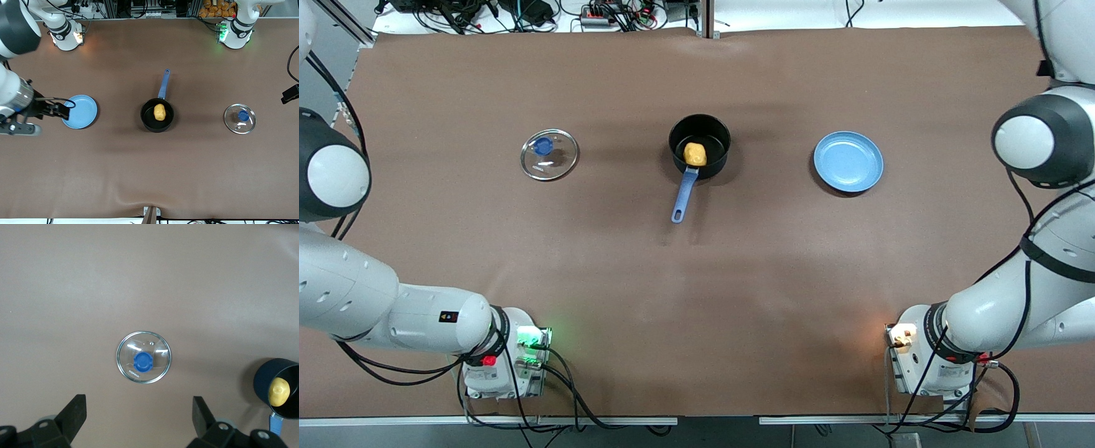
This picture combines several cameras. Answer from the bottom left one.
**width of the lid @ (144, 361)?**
6.7 inches.

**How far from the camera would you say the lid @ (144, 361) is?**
20.3 inches.

